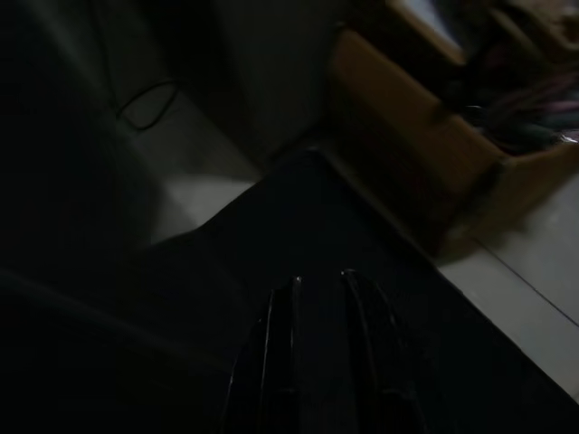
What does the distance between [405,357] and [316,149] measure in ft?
2.528

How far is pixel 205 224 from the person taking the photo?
80.1cm

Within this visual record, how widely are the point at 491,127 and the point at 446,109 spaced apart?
0.181 ft

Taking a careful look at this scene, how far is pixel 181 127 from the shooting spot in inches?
34.87

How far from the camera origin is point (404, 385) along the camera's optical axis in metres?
0.067

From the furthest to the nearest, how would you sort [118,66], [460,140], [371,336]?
1. [118,66]
2. [460,140]
3. [371,336]

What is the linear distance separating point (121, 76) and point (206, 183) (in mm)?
300

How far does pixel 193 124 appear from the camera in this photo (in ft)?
2.900

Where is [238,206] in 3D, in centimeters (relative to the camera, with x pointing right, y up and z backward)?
(-11.4, 1.3, -80.2)

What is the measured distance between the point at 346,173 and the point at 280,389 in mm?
753

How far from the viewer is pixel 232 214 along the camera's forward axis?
797 mm

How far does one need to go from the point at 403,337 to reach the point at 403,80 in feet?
1.527

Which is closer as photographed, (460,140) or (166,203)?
(460,140)

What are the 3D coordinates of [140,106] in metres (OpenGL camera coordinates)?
(-0.355, 0.252, -0.863)

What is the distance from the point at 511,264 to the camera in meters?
0.633

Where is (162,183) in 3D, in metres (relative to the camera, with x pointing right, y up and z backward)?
(-0.294, 0.065, -0.837)

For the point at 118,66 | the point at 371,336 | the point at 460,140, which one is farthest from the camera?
the point at 118,66

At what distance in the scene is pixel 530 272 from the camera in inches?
24.58

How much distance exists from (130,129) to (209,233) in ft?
1.064

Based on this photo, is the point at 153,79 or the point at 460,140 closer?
the point at 460,140

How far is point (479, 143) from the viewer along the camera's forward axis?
1.376 feet

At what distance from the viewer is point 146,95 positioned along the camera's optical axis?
86.2cm
